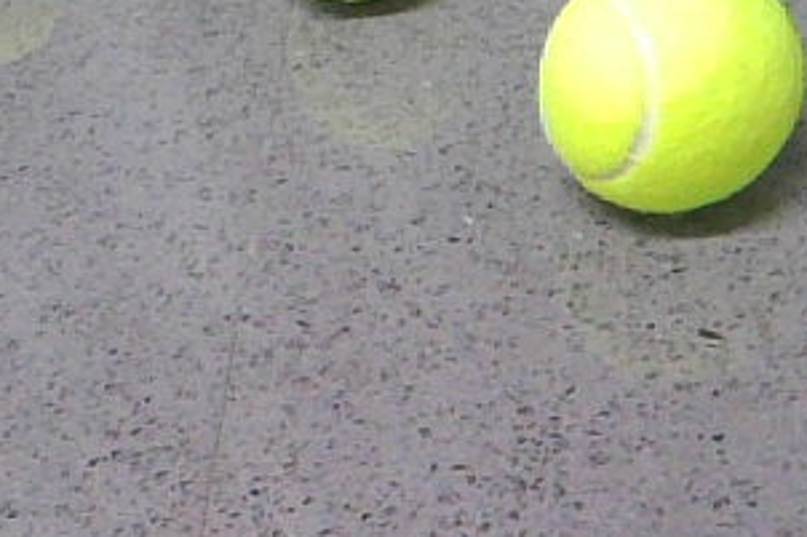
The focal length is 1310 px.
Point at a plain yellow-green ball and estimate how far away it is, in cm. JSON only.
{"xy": [674, 62], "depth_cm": 31.8}
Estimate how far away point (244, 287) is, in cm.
36.8
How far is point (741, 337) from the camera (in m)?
0.322
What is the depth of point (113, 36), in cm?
48.4
